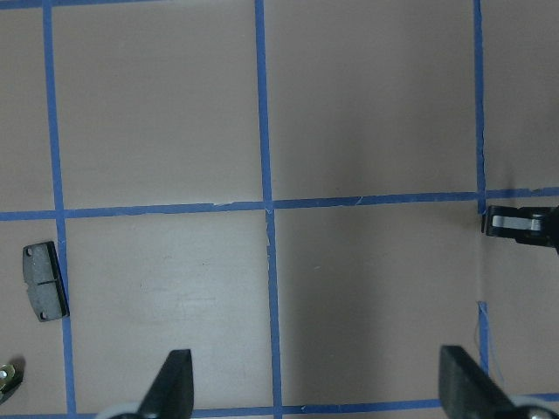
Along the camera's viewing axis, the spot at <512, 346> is 468 mm out.
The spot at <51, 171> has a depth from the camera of 463 mm.
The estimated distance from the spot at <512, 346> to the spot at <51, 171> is 567 mm.
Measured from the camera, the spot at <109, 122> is 460 mm away.
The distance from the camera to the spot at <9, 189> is 464 mm.
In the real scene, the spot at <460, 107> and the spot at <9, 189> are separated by 524 mm, point to point.
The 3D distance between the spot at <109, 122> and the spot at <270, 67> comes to 193 mm.
